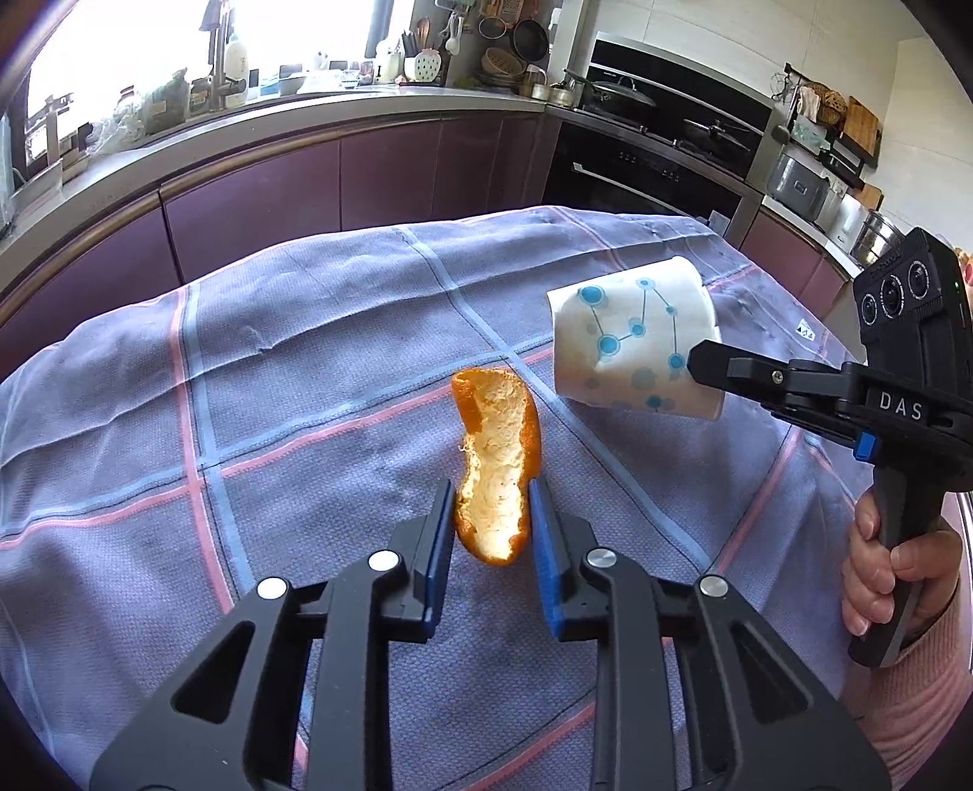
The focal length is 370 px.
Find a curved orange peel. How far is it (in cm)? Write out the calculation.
Location: (496, 439)
Endpoints: (465, 467), (540, 465)
Size in pixels = sqrt((540 - 465)^2 + (467 - 465)^2) = 75 px
Real size ≈ 2.7 cm
Depth = focal length * real size / size in pixels = 370 * 2.7 / 75 = 13.3 cm
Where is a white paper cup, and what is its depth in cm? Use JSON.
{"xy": [632, 347], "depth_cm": 15.0}
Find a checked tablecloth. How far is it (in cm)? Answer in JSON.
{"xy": [303, 364], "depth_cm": 17.0}
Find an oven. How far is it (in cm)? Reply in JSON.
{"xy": [644, 177], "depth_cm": 119.2}
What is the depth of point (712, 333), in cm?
14.0
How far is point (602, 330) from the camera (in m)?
0.154
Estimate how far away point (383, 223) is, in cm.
75.5
